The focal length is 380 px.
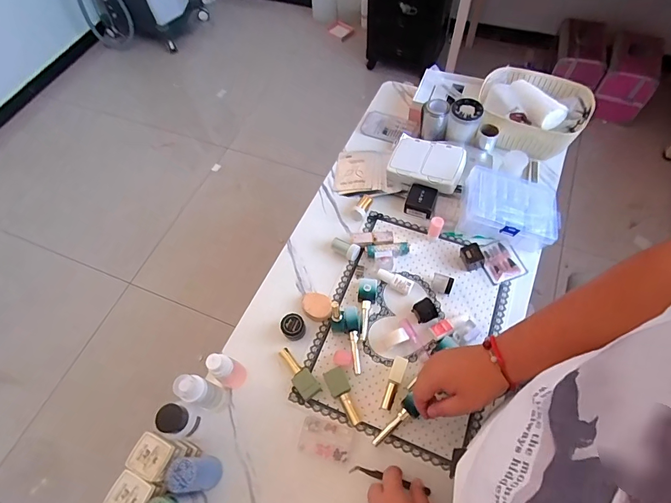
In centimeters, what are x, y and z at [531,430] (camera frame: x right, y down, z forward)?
(16.5, 15.1, 32.3)

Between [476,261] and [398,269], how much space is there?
5.40 inches

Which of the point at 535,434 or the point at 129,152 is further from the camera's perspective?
the point at 129,152

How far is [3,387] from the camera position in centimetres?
185.4

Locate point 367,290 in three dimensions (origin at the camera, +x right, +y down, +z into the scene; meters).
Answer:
(0.056, 0.067, 0.667)

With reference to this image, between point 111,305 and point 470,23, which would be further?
point 470,23

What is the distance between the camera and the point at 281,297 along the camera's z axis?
0.708 m

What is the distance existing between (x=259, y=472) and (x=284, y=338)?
200mm

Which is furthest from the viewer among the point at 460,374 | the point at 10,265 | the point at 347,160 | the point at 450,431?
the point at 10,265

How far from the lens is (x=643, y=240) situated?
4.848 feet

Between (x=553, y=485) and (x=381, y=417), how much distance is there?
0.346 meters

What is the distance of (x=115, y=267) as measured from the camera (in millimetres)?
1923

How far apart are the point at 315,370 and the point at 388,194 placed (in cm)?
37.1

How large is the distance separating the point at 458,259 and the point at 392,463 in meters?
0.360

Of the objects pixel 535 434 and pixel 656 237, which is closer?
pixel 535 434

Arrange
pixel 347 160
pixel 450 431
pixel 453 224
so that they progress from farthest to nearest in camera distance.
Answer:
pixel 347 160
pixel 453 224
pixel 450 431

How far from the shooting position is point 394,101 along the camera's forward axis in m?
0.905

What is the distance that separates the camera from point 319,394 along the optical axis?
60.8 centimetres

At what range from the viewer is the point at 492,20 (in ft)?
7.001

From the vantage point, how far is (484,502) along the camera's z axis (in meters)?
0.334

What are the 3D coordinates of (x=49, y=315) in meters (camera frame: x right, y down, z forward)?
(-1.168, 0.260, 1.563)

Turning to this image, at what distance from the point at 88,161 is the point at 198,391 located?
2225 mm

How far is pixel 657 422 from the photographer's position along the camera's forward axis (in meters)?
0.194
